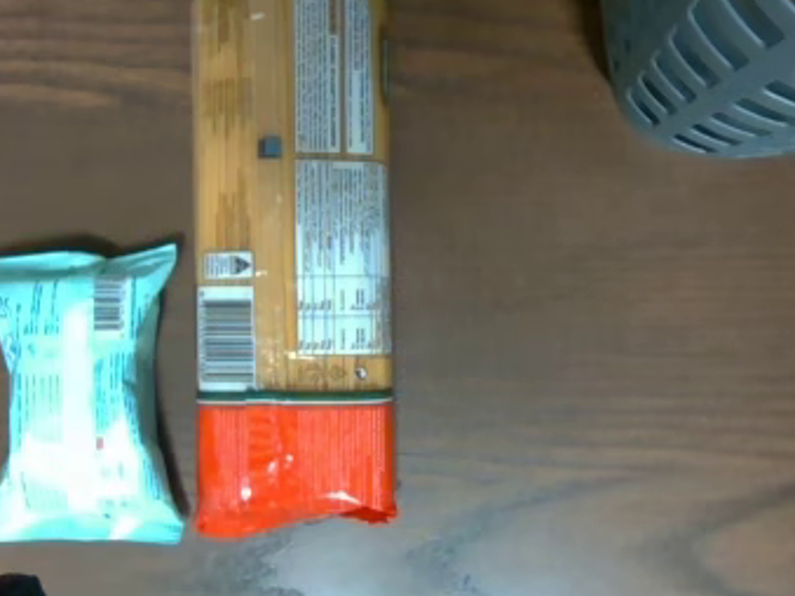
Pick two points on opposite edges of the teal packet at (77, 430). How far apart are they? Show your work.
Physical size ≈ 12.2 cm
Edge pixels: (74, 253), (79, 540)
Size in pixels = √((79 - 74)² + (540 - 253)²) = 287 px
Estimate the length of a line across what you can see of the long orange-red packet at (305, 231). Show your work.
Physical size ≈ 8.0 cm
Edge pixels: (198, 232), (388, 231)
Size in pixels = √((388 - 198)² + (232 - 231)²) = 190 px
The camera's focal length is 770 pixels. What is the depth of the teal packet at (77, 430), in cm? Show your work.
Depth = focal length × physical size / size in pixels = 770 × 12.2 / 287 = 32.7 cm
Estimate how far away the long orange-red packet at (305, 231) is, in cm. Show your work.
Depth = focal length × physical size / size in pixels = 770 × 8.0 / 190 = 32.4 cm
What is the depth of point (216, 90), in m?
0.32
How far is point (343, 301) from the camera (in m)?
0.32
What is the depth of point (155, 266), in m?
0.33
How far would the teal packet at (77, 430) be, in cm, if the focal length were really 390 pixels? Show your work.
Depth = focal length × physical size / size in pixels = 390 × 12.2 / 287 = 16.6 cm
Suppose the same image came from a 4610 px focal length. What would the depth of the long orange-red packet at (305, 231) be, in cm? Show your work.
Depth = focal length × physical size / size in pixels = 4610 × 8.0 / 190 = 194.1 cm
